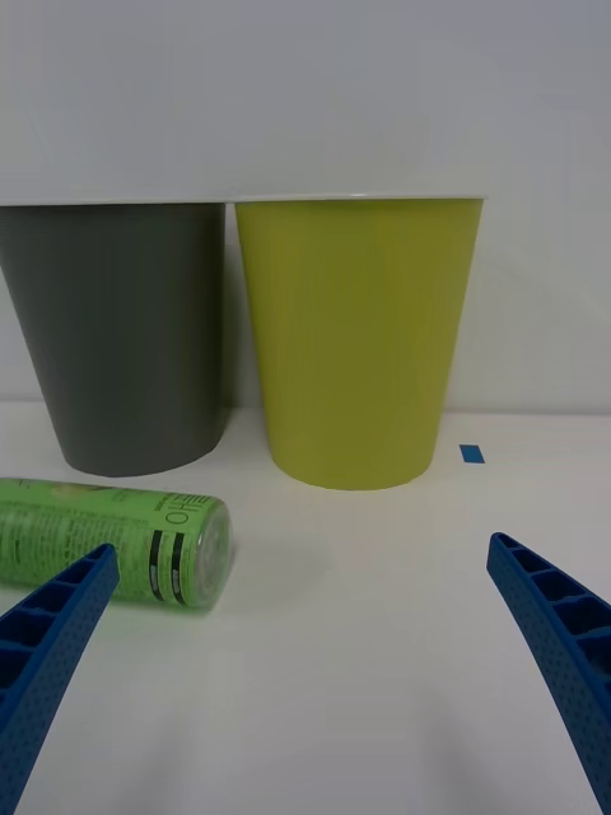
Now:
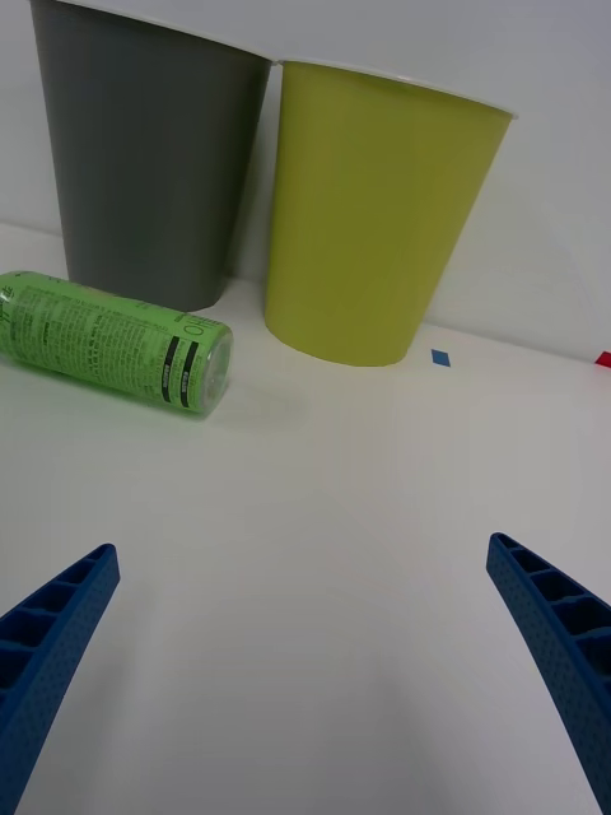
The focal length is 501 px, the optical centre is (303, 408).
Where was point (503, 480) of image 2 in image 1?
hidden
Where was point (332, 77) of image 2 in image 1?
[282, 209]
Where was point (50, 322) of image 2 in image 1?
[20, 539]
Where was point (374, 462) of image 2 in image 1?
[419, 628]
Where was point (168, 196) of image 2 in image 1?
[142, 357]
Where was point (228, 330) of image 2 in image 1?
[219, 503]
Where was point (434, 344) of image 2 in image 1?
[463, 438]
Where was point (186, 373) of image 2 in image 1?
[175, 572]
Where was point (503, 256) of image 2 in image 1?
[512, 328]
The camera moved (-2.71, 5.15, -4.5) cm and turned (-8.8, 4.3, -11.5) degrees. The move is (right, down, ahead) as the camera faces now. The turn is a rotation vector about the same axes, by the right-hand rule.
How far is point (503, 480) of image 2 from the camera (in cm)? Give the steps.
Match in image 1: hidden, so can't triangulate
Estimated depth ≈ 36.3 cm
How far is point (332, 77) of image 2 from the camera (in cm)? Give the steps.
Match in image 1: (282, 209)
Lens distortion: small
Corrected for the turn = (282, 209) rotated by (8.8, -4.3, 11.5) degrees = (293, 109)
Disparity in x = 293 − 332 = -39 px
Pixels from centre = 293 − 303 = -10 px
Depth = (focal length × move right − pixels from centre × move ahead) ÷ disparity = (501 × (-2.71) − (-10) × (-4.5)) ÷ (-39) = (-1357.71 − 45) ÷ (-39) = -1402.71 ÷ (-39) = 36.0 cm
